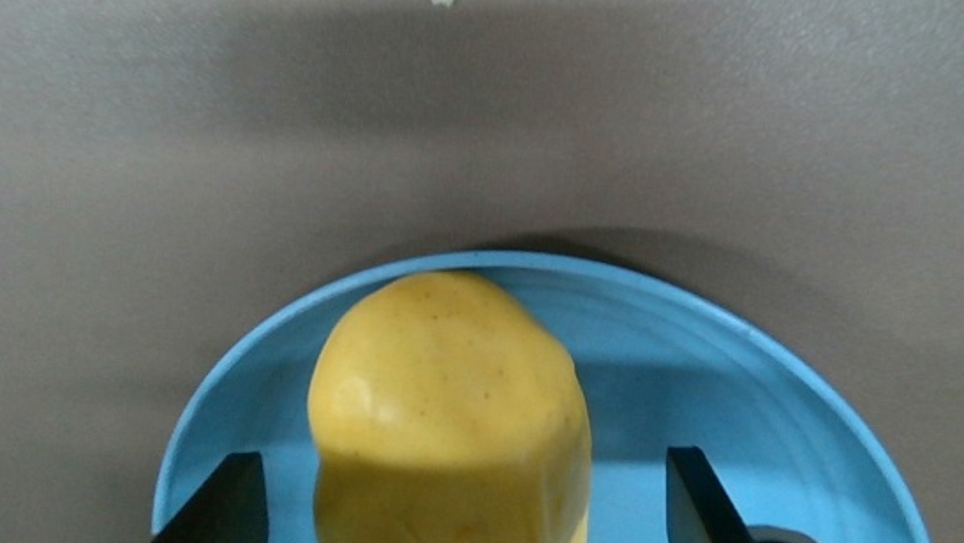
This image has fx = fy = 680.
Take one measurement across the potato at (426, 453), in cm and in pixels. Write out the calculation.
Real size ≈ 5.7 cm
Endpoints: (318, 453), (591, 453)
Size in the image = 591 − 318 = 273 px
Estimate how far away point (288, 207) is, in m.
0.18
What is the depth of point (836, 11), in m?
0.15
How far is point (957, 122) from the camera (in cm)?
14.8
